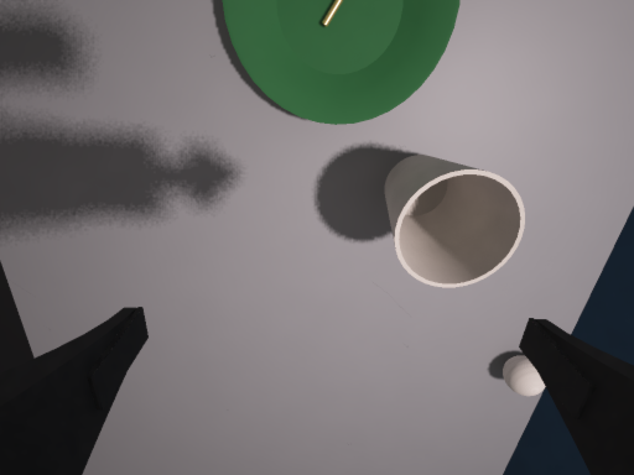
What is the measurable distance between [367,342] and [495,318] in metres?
0.144

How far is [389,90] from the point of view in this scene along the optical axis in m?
0.273

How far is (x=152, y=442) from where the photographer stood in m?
0.467

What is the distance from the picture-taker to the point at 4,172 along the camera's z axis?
1.021ft

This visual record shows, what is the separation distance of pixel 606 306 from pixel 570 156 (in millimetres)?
569

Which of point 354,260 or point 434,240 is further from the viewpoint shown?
point 354,260

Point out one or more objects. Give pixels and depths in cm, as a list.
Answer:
- cup (452,220): 30.0 cm
- ball (523,376): 38.0 cm
- plate (339,55): 27.2 cm

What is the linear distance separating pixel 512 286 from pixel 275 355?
0.270 meters

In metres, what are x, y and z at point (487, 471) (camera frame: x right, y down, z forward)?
(0.245, 0.338, 0.507)

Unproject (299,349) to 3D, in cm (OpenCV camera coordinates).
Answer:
(-2.1, 12.9, 40.3)

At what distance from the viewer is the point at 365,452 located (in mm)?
483

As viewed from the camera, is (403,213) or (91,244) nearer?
(403,213)

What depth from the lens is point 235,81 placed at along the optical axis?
283 mm

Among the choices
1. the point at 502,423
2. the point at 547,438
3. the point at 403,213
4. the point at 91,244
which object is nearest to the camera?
the point at 403,213

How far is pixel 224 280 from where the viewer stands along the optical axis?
0.362m

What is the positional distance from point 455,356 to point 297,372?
186mm

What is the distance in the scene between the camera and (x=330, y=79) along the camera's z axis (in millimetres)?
278

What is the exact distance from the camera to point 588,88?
28.9cm
